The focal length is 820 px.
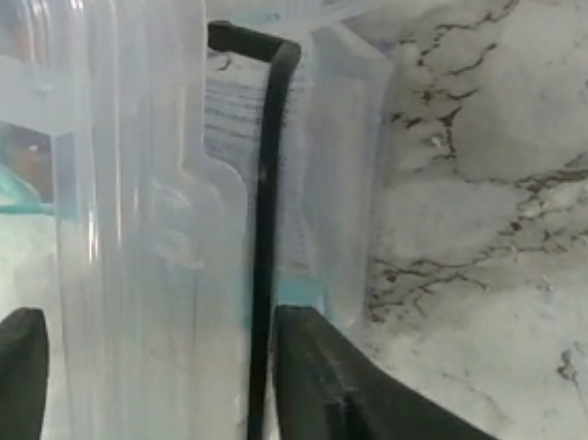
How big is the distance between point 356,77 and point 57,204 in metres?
0.111

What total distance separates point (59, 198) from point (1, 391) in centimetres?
4.0

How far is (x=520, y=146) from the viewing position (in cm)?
22.8

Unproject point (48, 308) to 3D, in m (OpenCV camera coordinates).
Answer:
(-0.046, 0.016, 0.148)

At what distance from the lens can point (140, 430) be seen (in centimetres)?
15.5

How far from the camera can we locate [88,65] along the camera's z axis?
0.397 ft

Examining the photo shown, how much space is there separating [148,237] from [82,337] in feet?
0.075

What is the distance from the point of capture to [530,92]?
0.728 feet

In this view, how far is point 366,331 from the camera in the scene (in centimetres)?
27.2

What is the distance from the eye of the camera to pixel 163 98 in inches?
5.10

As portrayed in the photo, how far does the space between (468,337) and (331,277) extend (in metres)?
0.048

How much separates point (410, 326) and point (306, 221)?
64 mm

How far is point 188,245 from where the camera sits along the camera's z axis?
0.143 m

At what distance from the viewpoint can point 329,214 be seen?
0.233 metres

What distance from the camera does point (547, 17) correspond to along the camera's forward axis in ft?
0.700

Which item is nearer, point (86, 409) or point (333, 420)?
point (333, 420)

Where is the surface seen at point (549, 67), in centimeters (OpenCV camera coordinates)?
(6.5, -3.9, 21.7)

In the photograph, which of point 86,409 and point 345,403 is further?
point 86,409

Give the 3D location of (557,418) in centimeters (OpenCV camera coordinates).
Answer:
(7.7, 5.8, 25.0)
